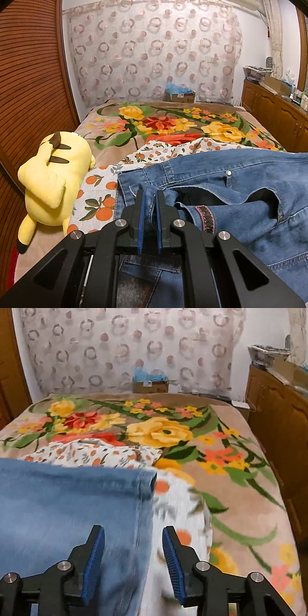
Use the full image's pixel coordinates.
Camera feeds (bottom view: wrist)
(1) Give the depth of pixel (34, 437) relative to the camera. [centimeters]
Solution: 71.2 cm
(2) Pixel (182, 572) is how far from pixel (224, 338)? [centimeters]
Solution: 198.8 cm
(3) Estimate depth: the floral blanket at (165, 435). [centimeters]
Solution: 73.4 cm
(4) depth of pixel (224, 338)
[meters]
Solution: 1.444 m
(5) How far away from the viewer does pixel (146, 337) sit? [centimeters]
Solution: 153.5 cm
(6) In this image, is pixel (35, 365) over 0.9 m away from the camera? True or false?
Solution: True
